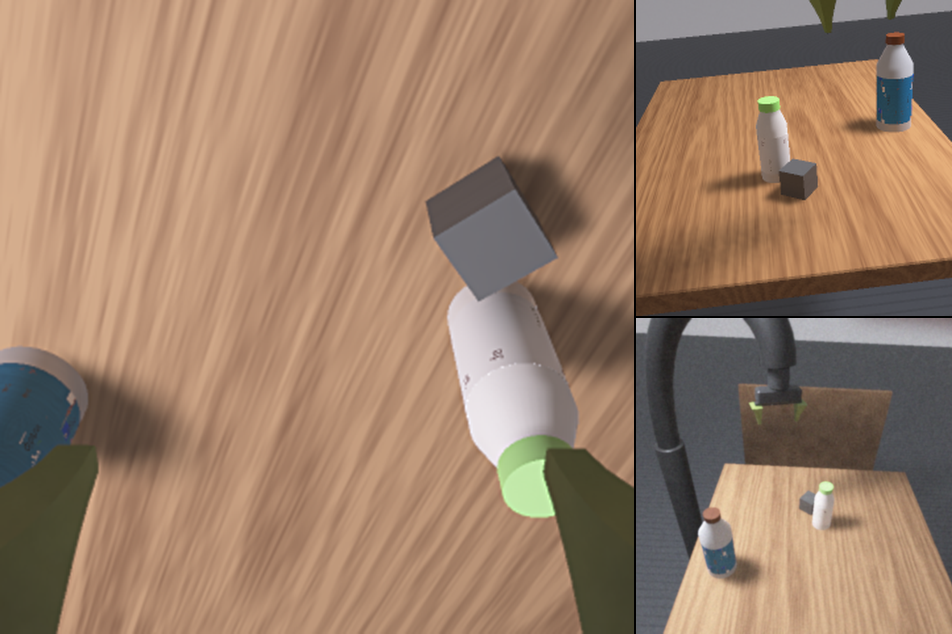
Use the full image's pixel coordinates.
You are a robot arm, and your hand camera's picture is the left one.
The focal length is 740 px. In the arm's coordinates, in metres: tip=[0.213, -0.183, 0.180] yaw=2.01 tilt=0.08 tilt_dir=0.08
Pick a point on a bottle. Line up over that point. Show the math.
Bottle: at (513, 390)
Spot straight below the gripper: (338, 86)
Error right in the image ≈ 0.072 m
Error up in the image ≈ -0.094 m
Image right, in the arm's axes = (cos(yaw), sin(yaw)) = (cos(2.01), sin(2.01)) = (-0.425, 0.905)
Image up, in the arm's axes = (-sin(yaw), cos(yaw)) = (-0.905, -0.425)
Move = error right × image right + error up × image up = 0.072 × (-0.425, 0.905) + (-0.094) × (-0.905, -0.425) = (0.054, 0.105) m
Goal = tip + move = (0.213, -0.183) + (0.054, 0.105) = (0.267, -0.078) m
Length of the move = √(0.054² + 0.105²) = 0.118 m
Lined up already (within 0.02 m)? 0.118 ≥ 0.02, so no
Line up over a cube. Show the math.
Cube: at (488, 230)
Spot straight below the gripper: (338, 86)
Error right in the image ≈ 0.064 m
Error up in the image ≈ -0.048 m
Image right, in the arm's axes = (cos(yaw), sin(yaw)) = (cos(2.01), sin(2.01)) = (-0.425, 0.905)
Image up, in the arm's axes = (-sin(yaw), cos(yaw)) = (-0.905, -0.425)
Move = error right × image right + error up × image up = 0.064 × (-0.425, 0.905) + (-0.048) × (-0.905, -0.425) = (0.016, 0.078) m
Goal = tip + move = (0.213, -0.183) + (0.016, 0.078) = (0.229, -0.105) m
Length of the move = √(0.016² + 0.078²) = 0.080 m
Lined up already (within 0.02 m)? 0.080 ≥ 0.02, so no
